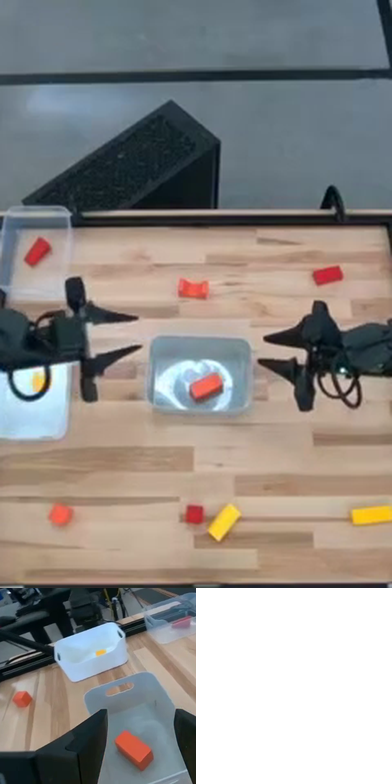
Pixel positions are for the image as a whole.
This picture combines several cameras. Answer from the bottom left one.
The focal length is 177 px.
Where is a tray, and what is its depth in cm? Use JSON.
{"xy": [128, 697], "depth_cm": 36.2}
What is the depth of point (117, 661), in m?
0.495
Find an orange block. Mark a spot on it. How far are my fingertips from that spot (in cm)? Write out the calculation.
Where the fingertips would meet: pixel (142, 717), depth ≈ 10.9 cm
Orange block: pixel (133, 748), depth ≈ 27.8 cm
Ahead = object depth − fingertip depth = 27.8 − 10.9 = 16.9 cm
Right of the fingertips ≈ 0.3 cm
Down from the fingertips ≈ 7.8 cm
Total distance = √(ahead² + right² + down²) = √(16.9² + 0.3² + 7.8²) = 18.6 cm
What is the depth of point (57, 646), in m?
0.515
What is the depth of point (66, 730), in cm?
37.5
